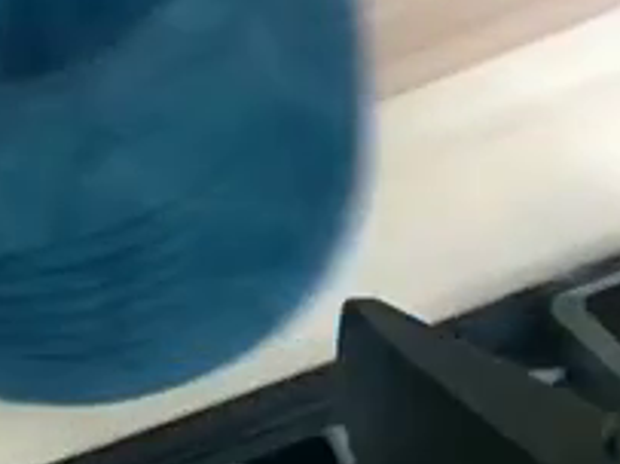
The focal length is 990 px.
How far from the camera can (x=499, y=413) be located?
83 mm

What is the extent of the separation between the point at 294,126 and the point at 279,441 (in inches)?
4.95

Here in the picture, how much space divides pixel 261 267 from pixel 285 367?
0.063 metres

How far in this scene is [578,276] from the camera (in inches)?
14.87

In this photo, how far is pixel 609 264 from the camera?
38.3cm

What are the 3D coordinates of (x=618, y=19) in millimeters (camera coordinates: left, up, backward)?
(-92, 66, -330)

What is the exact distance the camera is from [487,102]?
0.320 meters

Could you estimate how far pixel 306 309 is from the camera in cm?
32.3

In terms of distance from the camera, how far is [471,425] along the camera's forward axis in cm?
8.3

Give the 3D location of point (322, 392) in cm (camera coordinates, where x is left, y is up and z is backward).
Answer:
(-0.2, -5.3, -34.6)

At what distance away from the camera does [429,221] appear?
33.0 cm

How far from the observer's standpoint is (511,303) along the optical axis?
36.7 cm

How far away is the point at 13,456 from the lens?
0.304m

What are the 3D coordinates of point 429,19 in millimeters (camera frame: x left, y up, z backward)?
(-33, 61, -296)
